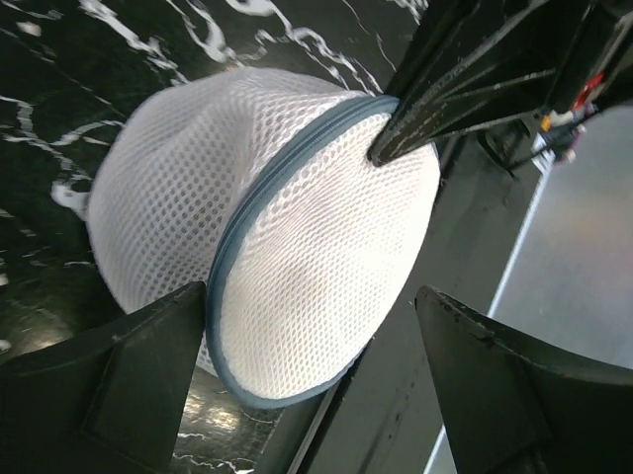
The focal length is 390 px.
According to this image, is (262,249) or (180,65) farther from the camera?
(180,65)

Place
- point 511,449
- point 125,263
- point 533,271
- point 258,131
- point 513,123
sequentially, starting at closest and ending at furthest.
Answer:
point 511,449
point 258,131
point 125,263
point 513,123
point 533,271

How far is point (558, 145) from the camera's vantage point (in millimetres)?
444

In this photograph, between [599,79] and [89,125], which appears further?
[89,125]

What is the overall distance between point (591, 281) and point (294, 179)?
51.6 cm

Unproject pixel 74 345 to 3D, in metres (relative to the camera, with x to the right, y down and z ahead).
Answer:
(-0.053, 0.023, 0.083)

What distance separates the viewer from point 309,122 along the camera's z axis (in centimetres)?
13.7

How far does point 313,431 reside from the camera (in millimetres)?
303

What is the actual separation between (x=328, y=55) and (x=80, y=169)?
0.193 meters

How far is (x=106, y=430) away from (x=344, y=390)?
0.254 meters

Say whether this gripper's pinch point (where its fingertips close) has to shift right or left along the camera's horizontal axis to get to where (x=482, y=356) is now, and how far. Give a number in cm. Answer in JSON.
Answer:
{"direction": "right", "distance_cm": 4.2}

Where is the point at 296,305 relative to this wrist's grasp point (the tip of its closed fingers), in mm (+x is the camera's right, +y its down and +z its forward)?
(-9, 13, 41)

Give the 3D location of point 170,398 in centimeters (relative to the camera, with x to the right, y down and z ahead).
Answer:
(-4.3, 4.6, 11.2)

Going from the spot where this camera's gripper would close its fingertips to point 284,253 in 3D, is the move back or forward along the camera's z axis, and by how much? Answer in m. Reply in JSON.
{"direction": "forward", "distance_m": 0.020}

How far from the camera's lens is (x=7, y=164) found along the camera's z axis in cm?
20.2

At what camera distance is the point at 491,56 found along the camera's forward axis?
5.67 inches

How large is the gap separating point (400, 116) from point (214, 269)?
0.096 meters

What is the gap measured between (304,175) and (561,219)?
435 millimetres

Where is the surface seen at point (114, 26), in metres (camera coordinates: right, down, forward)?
(-0.120, -0.127, 0.225)

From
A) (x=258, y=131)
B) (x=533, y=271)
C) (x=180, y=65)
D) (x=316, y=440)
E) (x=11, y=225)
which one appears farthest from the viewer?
(x=533, y=271)

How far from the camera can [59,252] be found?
214 millimetres

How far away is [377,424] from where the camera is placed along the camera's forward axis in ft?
1.065

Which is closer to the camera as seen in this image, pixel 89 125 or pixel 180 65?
pixel 89 125

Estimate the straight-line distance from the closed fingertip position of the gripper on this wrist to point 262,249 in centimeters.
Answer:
2.5

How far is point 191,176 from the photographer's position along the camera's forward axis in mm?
156

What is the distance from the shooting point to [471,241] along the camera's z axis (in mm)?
376

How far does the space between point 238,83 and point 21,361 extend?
0.410 feet
